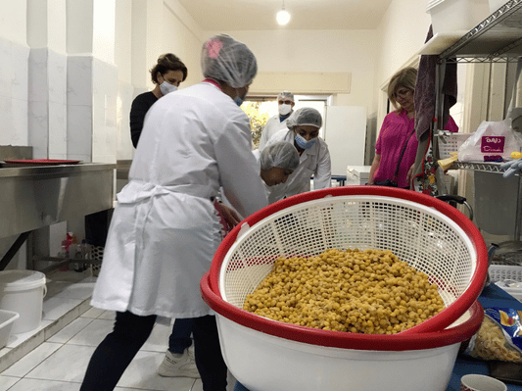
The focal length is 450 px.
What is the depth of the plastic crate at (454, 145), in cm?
158.2
